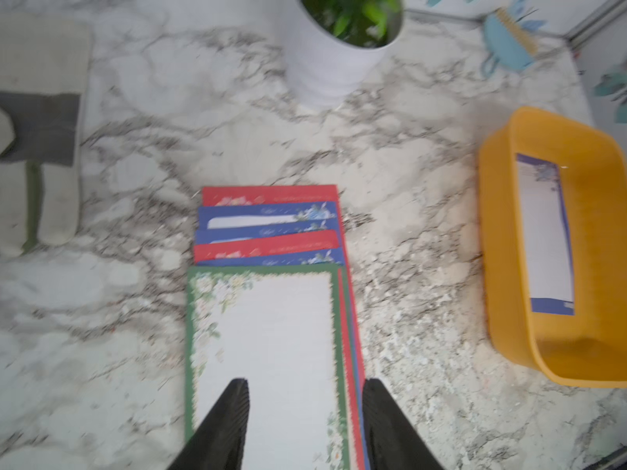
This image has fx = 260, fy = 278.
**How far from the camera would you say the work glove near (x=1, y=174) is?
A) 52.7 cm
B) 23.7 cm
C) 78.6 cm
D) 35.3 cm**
B

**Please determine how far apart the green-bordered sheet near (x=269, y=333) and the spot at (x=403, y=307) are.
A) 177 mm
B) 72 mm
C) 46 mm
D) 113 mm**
A

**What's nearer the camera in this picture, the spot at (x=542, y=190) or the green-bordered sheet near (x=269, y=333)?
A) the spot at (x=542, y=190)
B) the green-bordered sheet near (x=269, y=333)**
B

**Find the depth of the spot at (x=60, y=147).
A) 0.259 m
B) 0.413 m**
A

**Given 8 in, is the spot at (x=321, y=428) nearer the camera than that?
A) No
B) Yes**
A

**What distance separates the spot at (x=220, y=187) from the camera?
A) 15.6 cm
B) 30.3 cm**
B

